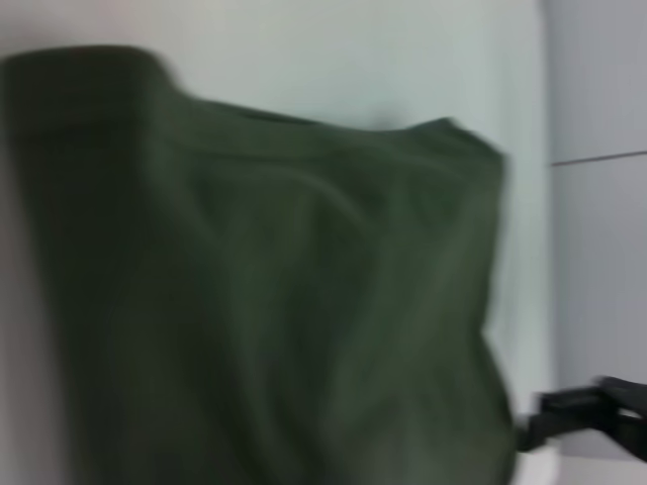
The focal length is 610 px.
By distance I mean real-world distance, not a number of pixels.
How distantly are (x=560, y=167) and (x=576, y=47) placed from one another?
0.15 meters

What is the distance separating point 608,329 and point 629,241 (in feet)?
0.37

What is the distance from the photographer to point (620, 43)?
76.2 centimetres

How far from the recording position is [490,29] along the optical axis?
497 millimetres

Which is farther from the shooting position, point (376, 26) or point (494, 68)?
point (494, 68)

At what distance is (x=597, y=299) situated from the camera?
777 mm

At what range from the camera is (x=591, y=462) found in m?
0.80

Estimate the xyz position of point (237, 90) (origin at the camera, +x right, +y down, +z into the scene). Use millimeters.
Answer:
(-28, -55, 216)

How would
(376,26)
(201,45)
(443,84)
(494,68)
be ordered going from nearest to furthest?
(201,45)
(376,26)
(443,84)
(494,68)

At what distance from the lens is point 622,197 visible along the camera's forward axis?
0.76 meters

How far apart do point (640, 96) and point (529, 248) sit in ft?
1.01

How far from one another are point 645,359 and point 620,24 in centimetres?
41.0

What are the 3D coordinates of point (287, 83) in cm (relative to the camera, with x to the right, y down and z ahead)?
(-1.1, -6.5, 24.4)

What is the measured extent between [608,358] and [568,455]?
142 mm

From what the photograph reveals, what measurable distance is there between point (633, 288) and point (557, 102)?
24.5 centimetres

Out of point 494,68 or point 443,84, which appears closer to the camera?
point 443,84

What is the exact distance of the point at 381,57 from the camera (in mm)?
315

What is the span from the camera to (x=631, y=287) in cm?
75.8

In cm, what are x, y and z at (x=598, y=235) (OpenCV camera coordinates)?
(35.3, -1.4, 77.5)

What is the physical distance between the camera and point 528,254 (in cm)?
58.4

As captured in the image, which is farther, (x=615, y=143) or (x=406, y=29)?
(x=615, y=143)

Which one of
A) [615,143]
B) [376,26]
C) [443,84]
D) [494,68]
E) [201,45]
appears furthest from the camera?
[615,143]

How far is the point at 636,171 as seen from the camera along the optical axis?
2.472ft
